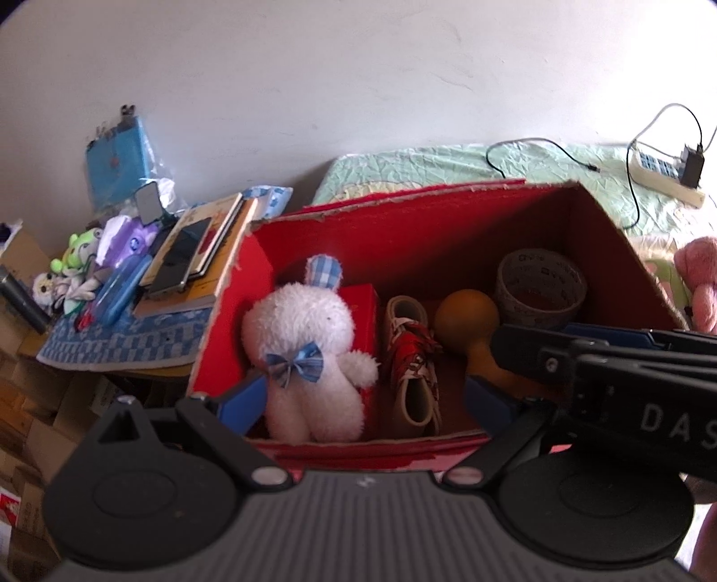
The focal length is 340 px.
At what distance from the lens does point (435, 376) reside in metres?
0.266

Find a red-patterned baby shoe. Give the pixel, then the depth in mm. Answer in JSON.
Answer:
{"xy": [415, 367], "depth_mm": 236}

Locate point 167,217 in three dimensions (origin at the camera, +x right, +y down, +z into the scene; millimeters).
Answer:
(-433, -168, 601)

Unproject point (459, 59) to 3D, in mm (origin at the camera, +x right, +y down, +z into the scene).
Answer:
(153, -411, 456)

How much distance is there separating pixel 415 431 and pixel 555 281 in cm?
19.9

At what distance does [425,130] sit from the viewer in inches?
22.45

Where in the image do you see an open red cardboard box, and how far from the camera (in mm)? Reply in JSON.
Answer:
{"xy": [403, 224], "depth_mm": 268}

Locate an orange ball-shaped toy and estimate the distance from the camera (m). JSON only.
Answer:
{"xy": [465, 318], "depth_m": 0.256}

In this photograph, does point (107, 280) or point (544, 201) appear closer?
point (544, 201)

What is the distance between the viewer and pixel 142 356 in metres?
0.383

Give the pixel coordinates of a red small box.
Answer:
(359, 314)

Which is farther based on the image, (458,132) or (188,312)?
(458,132)

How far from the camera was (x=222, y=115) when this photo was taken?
563 millimetres

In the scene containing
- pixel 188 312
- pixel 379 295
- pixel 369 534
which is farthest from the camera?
pixel 188 312

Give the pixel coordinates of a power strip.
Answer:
[663,175]

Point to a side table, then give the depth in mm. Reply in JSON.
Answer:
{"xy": [125, 344], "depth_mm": 400}

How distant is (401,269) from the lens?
0.985 feet

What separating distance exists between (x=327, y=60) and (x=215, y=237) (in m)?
0.366

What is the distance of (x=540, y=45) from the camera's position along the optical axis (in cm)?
40.4

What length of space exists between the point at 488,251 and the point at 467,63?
411mm

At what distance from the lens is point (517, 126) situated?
533 mm

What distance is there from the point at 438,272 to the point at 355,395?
0.149 meters

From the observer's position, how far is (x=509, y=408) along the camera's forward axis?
96 millimetres
